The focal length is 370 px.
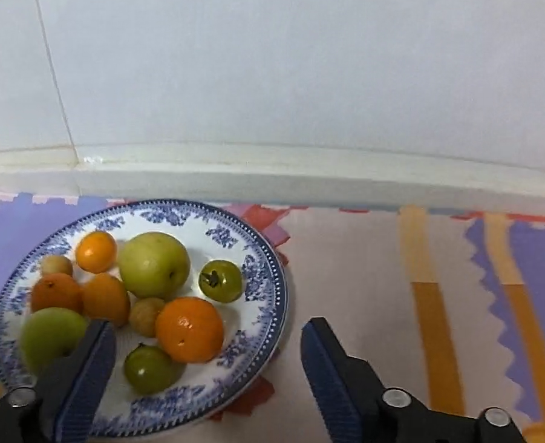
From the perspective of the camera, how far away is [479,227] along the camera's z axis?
307 millimetres

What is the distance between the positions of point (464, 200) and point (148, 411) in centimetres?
30.1

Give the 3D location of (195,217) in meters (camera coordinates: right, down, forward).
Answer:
(-0.065, -0.003, 0.314)

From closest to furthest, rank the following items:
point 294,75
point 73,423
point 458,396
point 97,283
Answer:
point 73,423 < point 458,396 < point 97,283 < point 294,75

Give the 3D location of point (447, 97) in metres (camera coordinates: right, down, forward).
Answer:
(0.147, -0.099, 0.271)

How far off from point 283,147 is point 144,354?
0.20 metres

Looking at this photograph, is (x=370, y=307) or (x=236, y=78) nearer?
(x=370, y=307)

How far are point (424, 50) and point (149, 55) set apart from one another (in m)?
0.22

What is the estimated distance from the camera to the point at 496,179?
303 millimetres

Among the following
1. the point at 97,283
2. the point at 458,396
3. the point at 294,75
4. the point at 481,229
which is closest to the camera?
the point at 458,396

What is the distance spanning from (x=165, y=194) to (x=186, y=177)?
0.03 m

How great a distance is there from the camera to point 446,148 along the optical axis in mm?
298

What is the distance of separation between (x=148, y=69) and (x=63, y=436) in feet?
0.93

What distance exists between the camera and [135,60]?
0.888 ft

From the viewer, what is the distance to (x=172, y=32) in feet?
0.84

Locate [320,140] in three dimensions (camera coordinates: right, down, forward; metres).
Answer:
(0.042, -0.067, 0.307)

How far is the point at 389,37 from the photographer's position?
0.25 metres

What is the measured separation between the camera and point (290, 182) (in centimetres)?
31.5

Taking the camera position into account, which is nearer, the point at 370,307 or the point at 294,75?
the point at 370,307

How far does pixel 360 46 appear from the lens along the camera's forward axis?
0.835 feet

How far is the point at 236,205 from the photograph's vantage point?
0.33m

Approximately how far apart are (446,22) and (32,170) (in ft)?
1.35
